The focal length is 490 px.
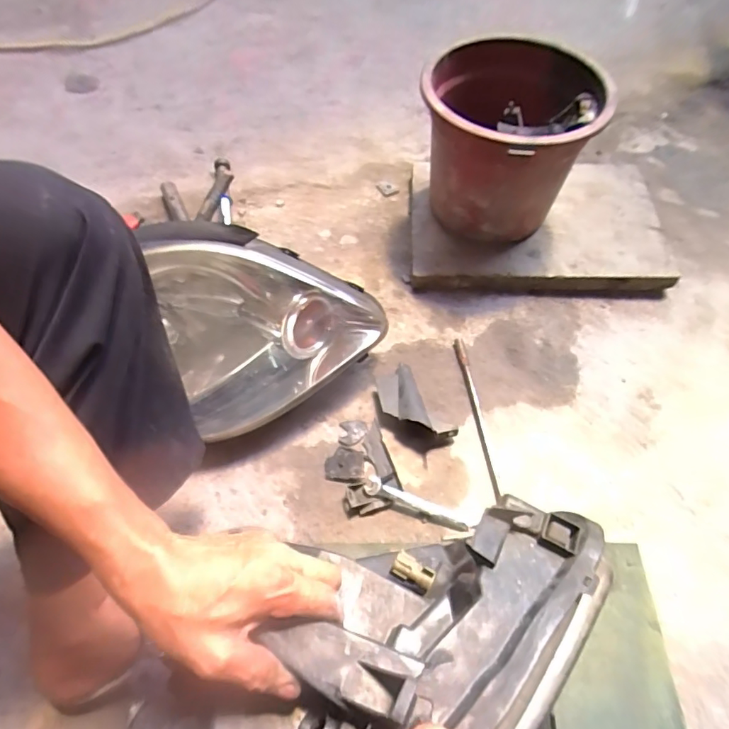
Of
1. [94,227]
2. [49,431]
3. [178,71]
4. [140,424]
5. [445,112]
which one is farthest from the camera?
[178,71]

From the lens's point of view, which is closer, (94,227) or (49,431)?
(49,431)

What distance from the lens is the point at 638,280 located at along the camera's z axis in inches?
31.13

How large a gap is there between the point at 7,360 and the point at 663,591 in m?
0.688

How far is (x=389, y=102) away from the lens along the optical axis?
1001 millimetres

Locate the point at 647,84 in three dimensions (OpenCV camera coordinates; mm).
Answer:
(774, -765, 1321)

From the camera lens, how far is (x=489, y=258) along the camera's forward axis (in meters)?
0.799

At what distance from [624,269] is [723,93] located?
2.499ft

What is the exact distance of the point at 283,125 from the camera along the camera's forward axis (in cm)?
92.5

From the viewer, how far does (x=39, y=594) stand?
42.6 centimetres

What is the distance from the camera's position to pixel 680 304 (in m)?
0.803

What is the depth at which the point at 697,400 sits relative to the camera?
2.347 ft

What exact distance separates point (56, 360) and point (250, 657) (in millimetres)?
235

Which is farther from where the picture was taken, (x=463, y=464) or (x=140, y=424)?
(x=463, y=464)

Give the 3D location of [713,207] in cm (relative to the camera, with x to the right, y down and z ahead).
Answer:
(69.3, -31.2, 95.0)

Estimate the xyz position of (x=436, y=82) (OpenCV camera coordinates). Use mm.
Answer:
(117, -453, 786)

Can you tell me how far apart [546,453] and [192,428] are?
0.461 meters

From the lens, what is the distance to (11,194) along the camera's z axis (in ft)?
1.018

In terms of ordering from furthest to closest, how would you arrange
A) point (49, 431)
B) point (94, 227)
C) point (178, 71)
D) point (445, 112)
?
point (178, 71) > point (445, 112) > point (94, 227) > point (49, 431)

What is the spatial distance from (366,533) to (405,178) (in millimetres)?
660

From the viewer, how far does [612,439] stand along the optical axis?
682mm

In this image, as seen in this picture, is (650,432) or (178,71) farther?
(178,71)

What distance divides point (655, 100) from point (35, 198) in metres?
1.325
